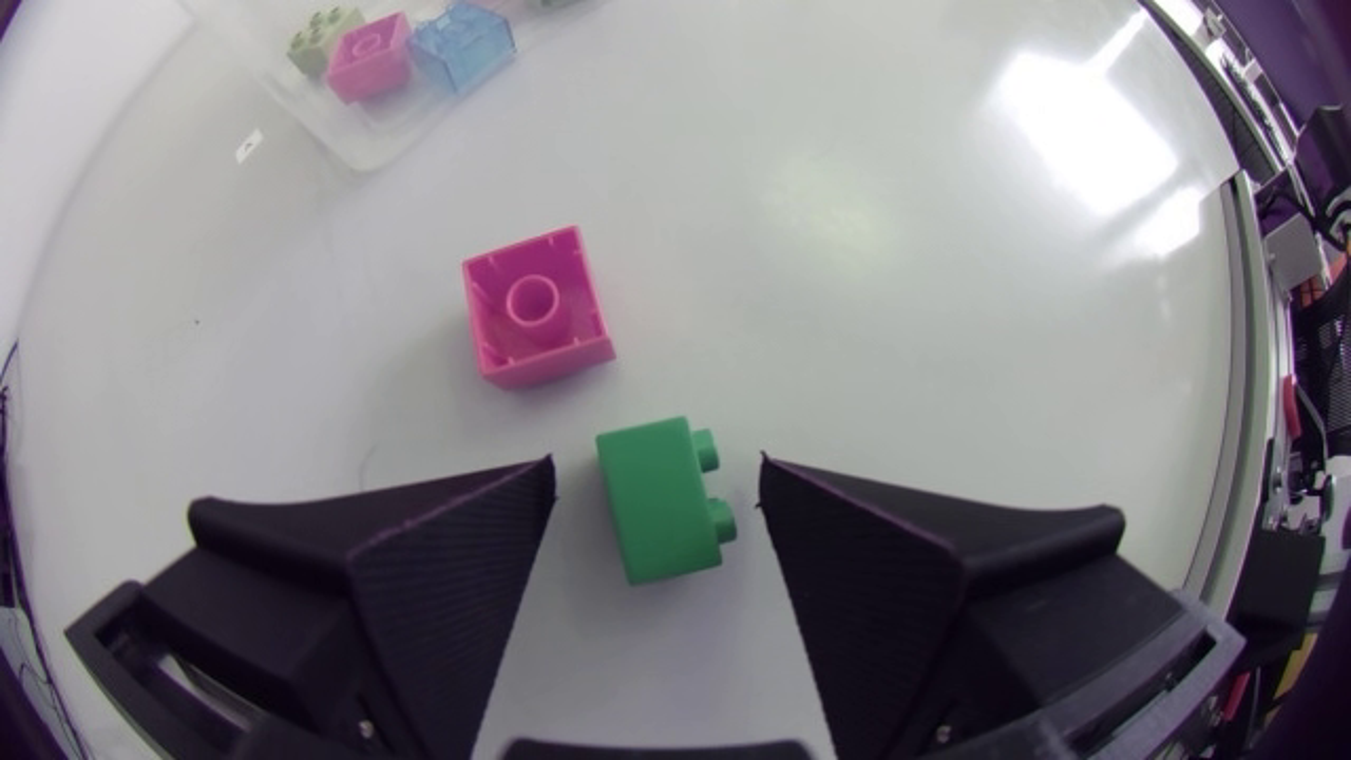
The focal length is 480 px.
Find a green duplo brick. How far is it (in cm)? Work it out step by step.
Pixel: (666, 495)
Edges: (610, 512), (706, 488)
Size in pixels = sqrt((706 - 610)^2 + (512 - 488)^2) = 99 px
True size: about 2.0 cm
Depth = focal length * true size / size in pixels = 480 * 2.0 / 99 = 9.7 cm
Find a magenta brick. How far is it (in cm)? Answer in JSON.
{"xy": [539, 307], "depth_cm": 11.9}
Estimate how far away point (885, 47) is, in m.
0.167
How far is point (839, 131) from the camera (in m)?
0.152
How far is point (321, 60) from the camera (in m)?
0.157
